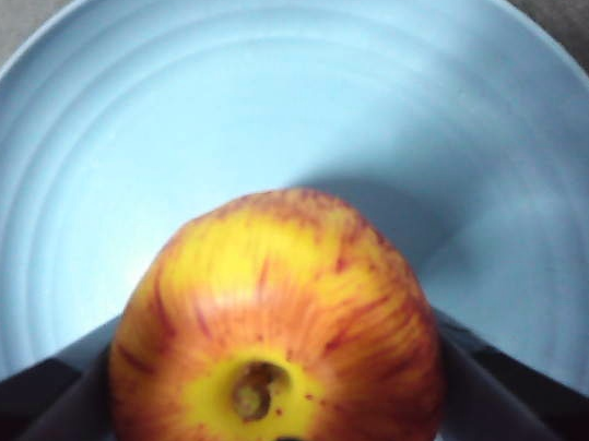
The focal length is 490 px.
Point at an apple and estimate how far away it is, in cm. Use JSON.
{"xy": [273, 340], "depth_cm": 8.1}
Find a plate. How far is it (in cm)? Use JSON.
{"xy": [250, 90], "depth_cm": 14.9}
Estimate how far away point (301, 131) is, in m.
0.149
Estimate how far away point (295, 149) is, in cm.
15.0
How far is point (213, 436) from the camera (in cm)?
8.3
